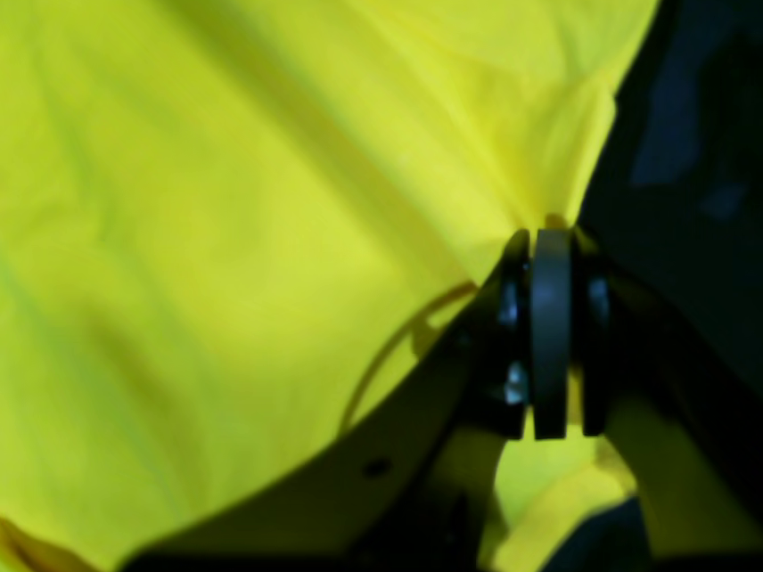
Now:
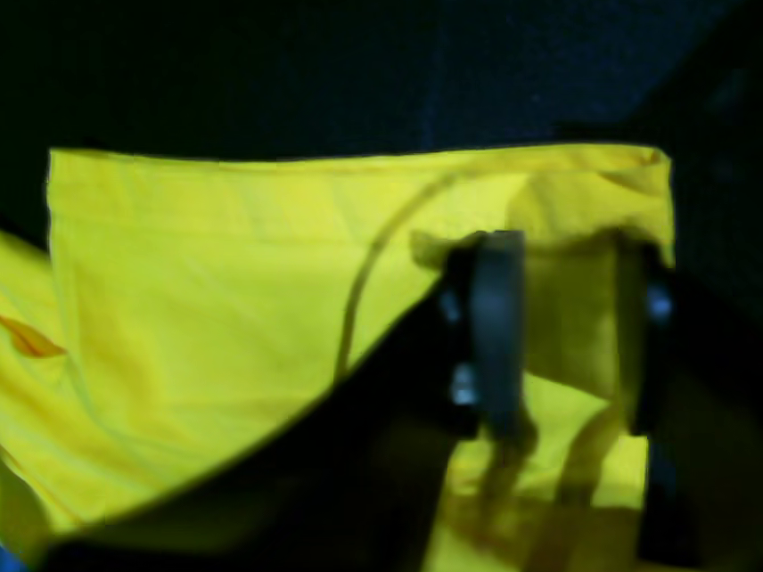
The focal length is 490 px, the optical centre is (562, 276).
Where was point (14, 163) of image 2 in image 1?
out of view
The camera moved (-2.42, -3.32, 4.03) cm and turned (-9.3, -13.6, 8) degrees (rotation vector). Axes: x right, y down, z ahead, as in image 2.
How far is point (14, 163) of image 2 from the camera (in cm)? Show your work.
Same point in image 1: out of view, so can't triangulate
Depth ≈ 15.6 cm
